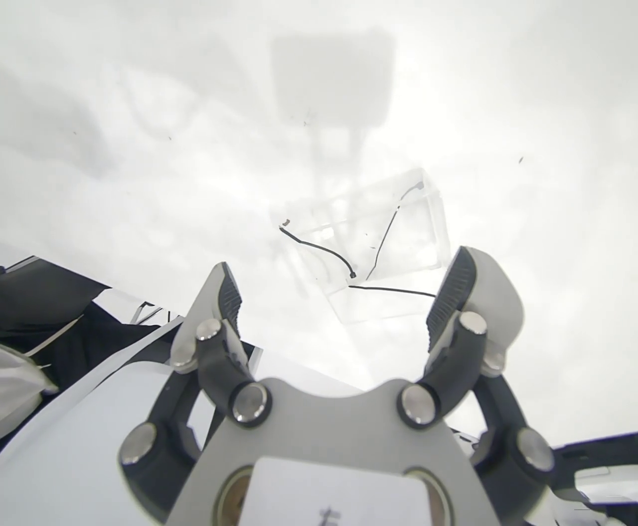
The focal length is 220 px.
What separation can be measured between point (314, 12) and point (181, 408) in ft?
0.595

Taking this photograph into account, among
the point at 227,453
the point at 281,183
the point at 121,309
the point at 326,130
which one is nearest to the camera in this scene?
the point at 227,453

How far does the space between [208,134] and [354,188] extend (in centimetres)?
10.9

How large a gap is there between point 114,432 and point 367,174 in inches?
15.77

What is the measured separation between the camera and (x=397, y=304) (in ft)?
0.730

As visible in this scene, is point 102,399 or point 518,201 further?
point 102,399

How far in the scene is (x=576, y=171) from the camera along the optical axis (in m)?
0.138

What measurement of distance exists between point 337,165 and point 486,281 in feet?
0.377

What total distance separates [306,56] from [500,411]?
17.9cm

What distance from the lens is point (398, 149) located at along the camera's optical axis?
14.4 centimetres

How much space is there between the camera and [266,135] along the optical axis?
0.491 ft

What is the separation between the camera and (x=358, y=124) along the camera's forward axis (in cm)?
13.9

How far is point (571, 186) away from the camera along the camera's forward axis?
143 mm

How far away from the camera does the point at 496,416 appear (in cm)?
6.8

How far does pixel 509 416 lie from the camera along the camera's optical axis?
0.218 feet

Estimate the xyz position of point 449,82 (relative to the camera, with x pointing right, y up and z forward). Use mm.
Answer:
(61, 90, 122)

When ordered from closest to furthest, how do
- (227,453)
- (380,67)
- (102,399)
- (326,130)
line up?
(227,453) < (380,67) < (326,130) < (102,399)

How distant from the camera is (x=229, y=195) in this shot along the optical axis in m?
0.179

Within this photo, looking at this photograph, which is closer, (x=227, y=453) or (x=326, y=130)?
(x=227, y=453)

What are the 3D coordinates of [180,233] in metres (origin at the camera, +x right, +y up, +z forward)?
(-0.148, 0.011, 0.208)

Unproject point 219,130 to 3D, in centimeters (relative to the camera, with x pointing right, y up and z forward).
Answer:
(-8.1, 7.9, 15.2)

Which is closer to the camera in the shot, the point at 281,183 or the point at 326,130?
the point at 326,130

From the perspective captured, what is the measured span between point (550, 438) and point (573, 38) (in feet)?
1.631
